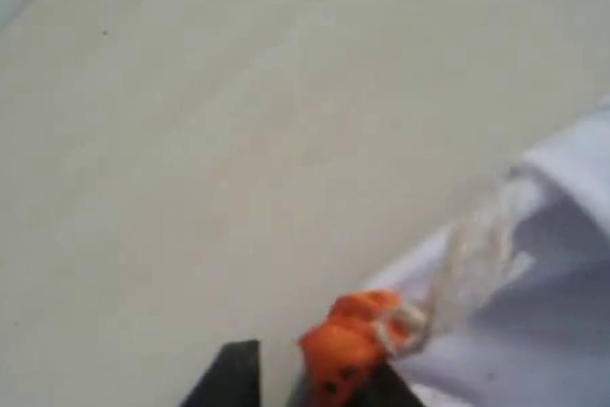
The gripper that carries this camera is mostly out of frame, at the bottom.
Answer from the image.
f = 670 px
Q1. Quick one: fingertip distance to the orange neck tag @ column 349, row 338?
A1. Around 24 millimetres.

